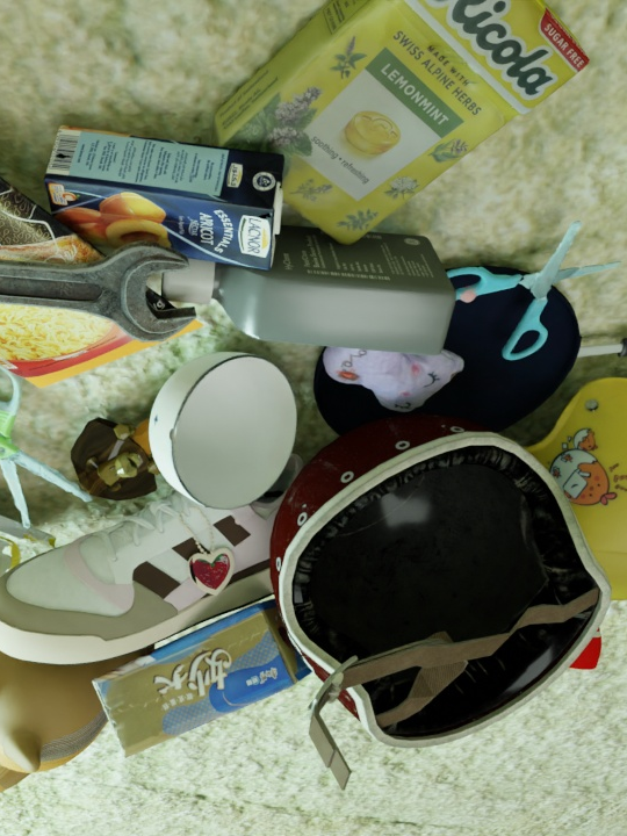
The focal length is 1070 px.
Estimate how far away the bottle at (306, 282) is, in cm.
66.5
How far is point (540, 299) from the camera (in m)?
0.724
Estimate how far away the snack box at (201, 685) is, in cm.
90.9
